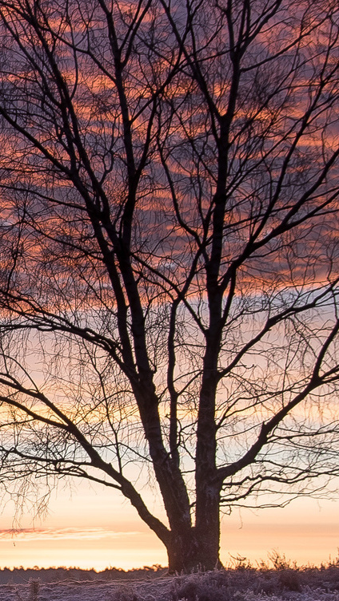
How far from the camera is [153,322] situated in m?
12.5

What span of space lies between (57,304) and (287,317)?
3.23 metres

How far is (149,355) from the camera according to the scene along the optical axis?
40.7ft

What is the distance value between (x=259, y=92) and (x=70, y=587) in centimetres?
750

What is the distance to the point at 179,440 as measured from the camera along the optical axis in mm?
12232

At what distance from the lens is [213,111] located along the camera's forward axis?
483 inches

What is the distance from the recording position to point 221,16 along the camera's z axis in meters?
12.7

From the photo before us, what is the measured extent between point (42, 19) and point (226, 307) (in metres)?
4.69

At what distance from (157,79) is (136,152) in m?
1.05

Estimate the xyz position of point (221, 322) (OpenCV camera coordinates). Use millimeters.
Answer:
(727, 315, 12204)

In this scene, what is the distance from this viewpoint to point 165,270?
1272 cm

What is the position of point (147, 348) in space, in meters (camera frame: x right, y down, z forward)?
(-0.31, 0.68, 12.32)

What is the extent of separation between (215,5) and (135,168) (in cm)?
269

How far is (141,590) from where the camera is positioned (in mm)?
10515

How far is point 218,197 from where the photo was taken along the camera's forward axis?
474 inches

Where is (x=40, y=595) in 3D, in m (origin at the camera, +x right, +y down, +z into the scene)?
(-1.69, 3.87, 11.24)

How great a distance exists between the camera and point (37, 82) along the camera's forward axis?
11861 mm

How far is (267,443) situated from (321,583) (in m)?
2.27
